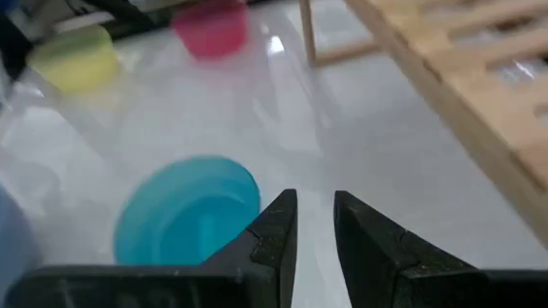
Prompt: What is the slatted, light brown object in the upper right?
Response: It looks like a wooden rack.

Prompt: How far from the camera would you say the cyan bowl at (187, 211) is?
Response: ~300mm.

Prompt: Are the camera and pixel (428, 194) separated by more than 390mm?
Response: No.

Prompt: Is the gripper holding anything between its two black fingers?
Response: No, there is nothing between the gripper's fingers.

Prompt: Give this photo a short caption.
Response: Gripper above a table with colorful bowls

